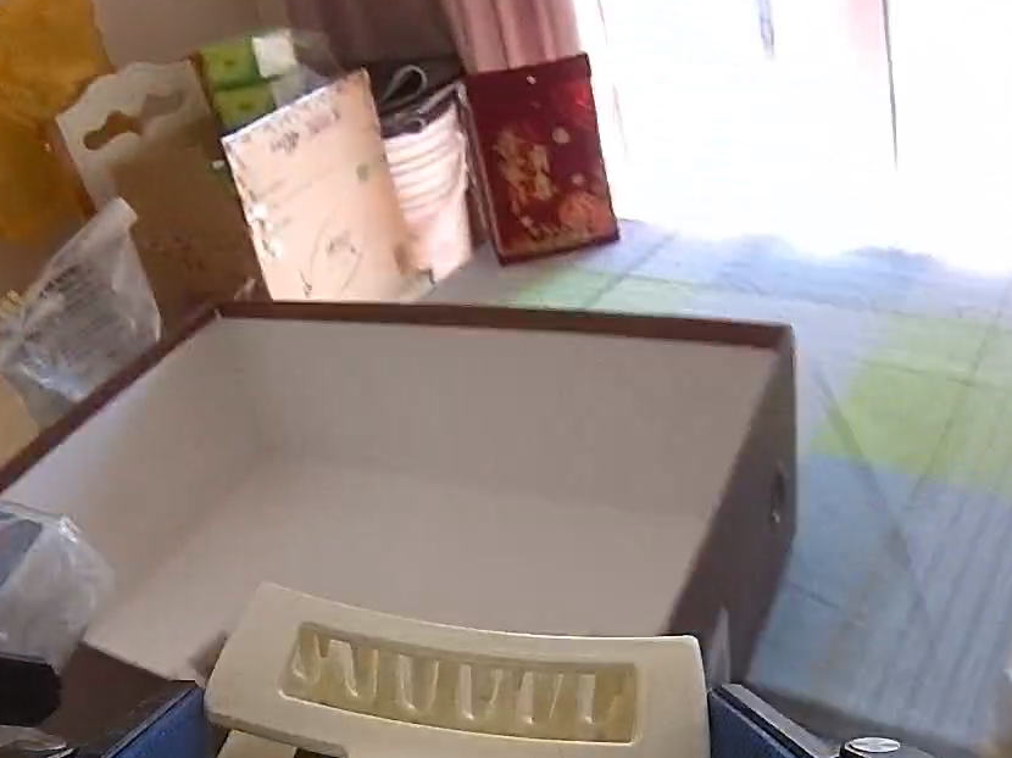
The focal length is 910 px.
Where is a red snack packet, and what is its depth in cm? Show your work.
Position in the image: (543, 177)
Edge pixels: (479, 169), (600, 149)
Apparent size = √((600 − 479)² + (169 − 149)²) = 123 px
Physical size ≈ 9.7 cm
Distance = focal length × physical size ÷ apparent size = 910 × 9.7 ÷ 123 = 71.8 cm
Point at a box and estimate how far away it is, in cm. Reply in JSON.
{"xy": [502, 468], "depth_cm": 48.5}
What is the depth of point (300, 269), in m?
1.31
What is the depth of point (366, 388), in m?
0.50
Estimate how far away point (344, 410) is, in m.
0.52
